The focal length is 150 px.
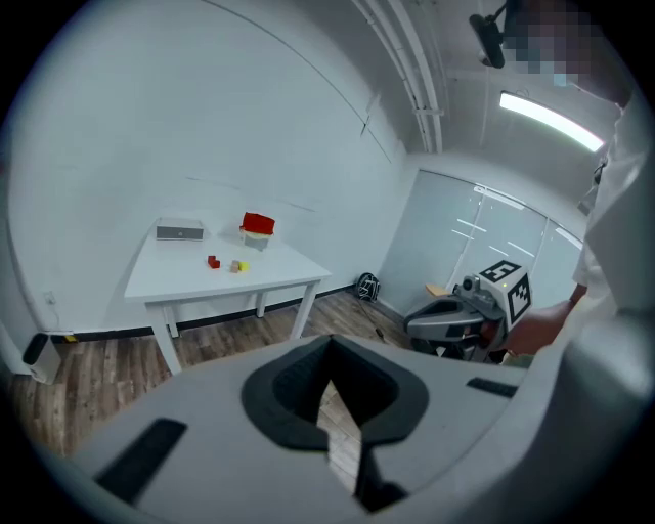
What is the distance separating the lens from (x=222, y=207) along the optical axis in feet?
2.612

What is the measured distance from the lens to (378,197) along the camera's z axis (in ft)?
6.837

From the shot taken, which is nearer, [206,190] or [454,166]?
[206,190]

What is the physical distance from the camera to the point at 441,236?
205.5 centimetres

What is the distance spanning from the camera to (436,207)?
2064 millimetres

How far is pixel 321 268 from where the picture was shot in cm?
93.9

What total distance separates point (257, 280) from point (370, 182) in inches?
72.31

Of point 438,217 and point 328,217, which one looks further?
point 438,217

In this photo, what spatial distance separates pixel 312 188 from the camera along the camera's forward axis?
1.242m

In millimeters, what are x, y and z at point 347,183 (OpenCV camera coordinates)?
(179, -817, 1516)

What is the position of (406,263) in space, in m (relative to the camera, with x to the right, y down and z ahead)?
(1.276, 0.040, 2.423)

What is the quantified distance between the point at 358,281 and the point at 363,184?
1561 millimetres

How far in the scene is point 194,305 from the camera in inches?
34.23

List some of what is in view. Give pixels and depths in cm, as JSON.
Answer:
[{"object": "red-topped container", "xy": [257, 226], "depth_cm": 77.9}]

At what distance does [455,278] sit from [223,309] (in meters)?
2.899

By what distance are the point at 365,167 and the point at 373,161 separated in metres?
0.166

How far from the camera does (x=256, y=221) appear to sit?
769 mm

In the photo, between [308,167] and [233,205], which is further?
[308,167]
